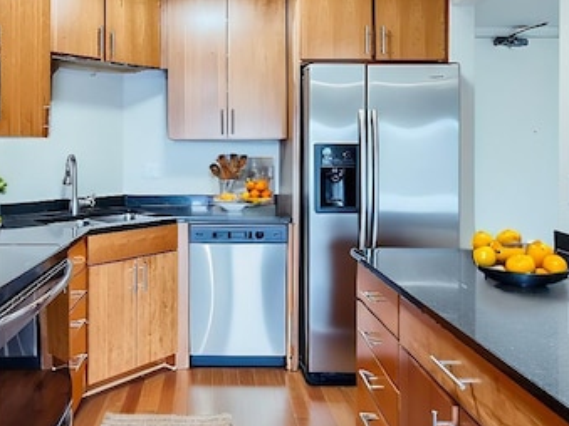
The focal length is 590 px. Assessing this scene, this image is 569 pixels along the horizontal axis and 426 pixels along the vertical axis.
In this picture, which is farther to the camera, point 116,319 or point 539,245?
point 116,319

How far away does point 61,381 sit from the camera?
2.15m

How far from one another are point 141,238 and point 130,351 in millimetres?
593

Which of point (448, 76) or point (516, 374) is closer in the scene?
point (516, 374)

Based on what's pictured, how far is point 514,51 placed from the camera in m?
4.90

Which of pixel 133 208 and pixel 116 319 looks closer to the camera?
pixel 116 319

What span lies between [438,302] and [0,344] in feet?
3.78

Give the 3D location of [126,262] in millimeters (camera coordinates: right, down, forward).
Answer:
(-827, 256, 3013)

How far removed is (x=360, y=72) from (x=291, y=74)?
509 mm

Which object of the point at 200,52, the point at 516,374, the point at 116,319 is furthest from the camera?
the point at 200,52

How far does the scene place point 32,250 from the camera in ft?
6.86

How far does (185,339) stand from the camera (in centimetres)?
342

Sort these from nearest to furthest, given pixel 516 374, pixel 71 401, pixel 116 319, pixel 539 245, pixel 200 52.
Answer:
pixel 516 374
pixel 539 245
pixel 71 401
pixel 116 319
pixel 200 52

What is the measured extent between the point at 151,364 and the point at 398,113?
6.31 feet

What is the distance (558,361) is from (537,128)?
4219 millimetres

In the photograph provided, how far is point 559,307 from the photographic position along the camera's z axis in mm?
1571

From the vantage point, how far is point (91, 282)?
282 centimetres

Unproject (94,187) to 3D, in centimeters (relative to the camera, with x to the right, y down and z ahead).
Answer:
(-122, -17, 365)

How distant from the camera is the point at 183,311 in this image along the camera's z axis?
3393 millimetres

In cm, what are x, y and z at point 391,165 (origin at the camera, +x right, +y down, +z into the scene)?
(56, -26, 323)

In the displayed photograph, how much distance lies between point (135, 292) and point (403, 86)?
181cm

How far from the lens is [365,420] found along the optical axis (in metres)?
2.23

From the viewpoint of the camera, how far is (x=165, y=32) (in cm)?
353
